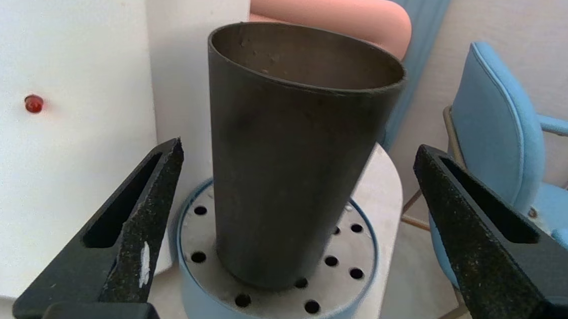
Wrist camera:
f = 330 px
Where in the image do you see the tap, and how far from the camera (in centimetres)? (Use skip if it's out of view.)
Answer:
skip
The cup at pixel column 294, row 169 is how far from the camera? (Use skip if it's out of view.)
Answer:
Around 11.9 cm
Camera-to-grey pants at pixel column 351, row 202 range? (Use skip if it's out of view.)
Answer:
skip
